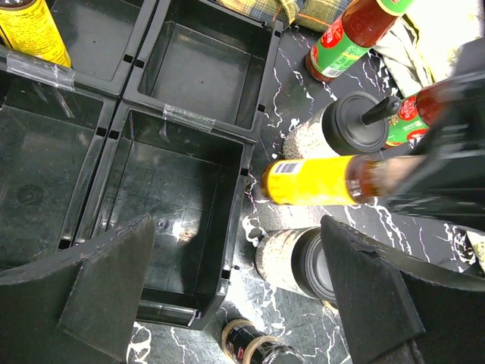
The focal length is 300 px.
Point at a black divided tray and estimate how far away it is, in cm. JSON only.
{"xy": [204, 64], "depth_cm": 35.3}
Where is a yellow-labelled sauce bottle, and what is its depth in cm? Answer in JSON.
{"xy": [29, 30], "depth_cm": 21.5}
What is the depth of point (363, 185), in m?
0.204
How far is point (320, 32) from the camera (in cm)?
42.4
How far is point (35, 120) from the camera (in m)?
0.284
